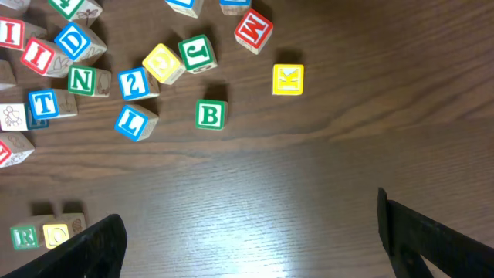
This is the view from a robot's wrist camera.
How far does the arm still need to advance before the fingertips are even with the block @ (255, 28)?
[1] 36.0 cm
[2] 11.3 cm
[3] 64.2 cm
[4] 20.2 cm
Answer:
4
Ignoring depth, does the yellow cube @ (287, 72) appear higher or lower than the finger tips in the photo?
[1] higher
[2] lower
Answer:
1
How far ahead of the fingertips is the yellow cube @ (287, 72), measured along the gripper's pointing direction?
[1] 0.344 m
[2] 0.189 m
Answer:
2
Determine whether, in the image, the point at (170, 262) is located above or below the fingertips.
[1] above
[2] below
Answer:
2
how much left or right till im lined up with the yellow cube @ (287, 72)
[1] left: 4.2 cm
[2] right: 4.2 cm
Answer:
2
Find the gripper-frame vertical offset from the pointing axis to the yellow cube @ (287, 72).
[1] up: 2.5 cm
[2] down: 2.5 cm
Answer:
1
